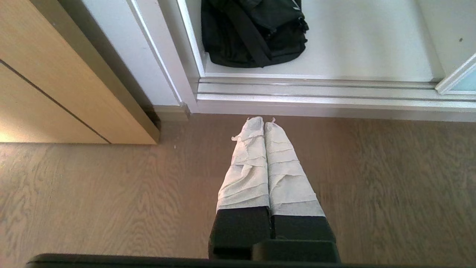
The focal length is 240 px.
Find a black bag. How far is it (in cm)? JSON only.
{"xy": [252, 29], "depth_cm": 70.7}
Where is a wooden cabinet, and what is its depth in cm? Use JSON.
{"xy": [55, 82], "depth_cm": 48.1}
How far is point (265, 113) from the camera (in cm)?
81.3
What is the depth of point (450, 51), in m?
0.723
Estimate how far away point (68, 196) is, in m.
0.729
